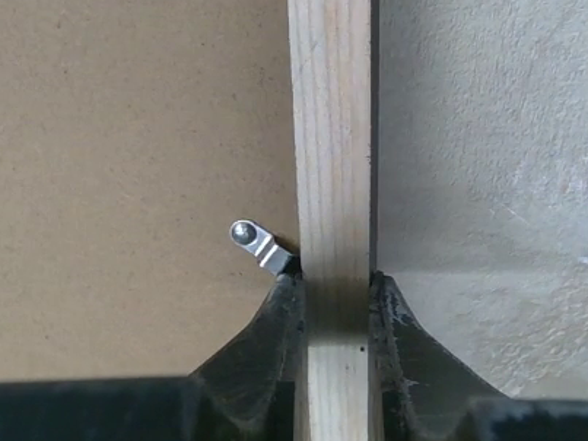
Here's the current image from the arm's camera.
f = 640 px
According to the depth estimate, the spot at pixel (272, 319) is 4.4in from the camera.
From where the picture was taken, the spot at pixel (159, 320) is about 7.0in away.
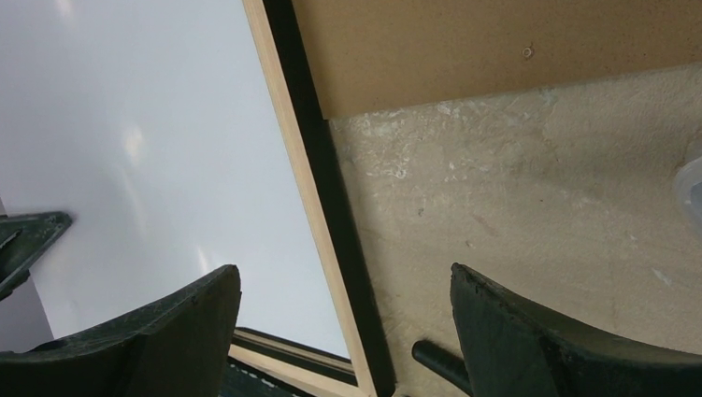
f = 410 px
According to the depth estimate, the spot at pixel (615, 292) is 7.1in from the camera.
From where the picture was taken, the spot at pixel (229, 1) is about 9.6in away.
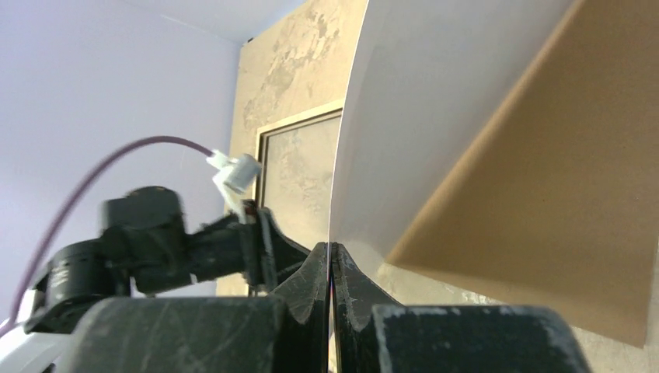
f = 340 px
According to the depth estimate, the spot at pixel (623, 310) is 10.0in from the camera.
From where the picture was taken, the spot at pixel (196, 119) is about 34.7in away.
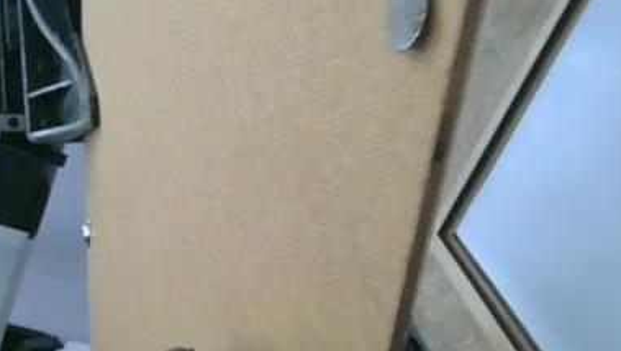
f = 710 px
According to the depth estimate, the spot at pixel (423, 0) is 3.1in from the camera.
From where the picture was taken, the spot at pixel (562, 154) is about 22.7in away.
